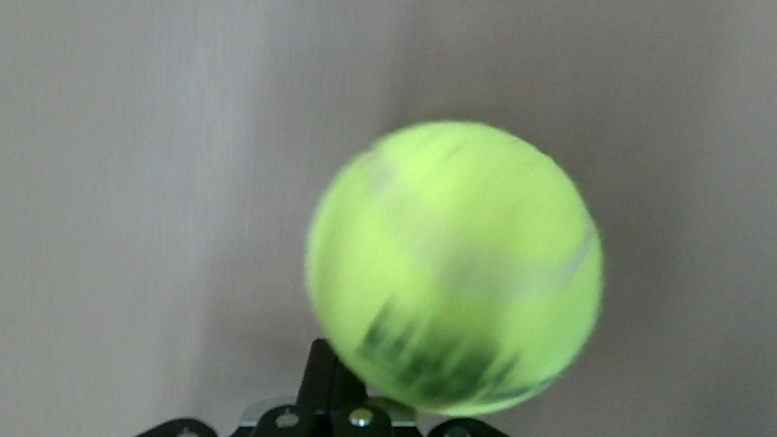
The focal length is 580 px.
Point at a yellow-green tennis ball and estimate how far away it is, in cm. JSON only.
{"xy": [454, 255], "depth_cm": 12.8}
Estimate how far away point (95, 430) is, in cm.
16.3
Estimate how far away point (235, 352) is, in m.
0.161
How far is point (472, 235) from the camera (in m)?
0.129
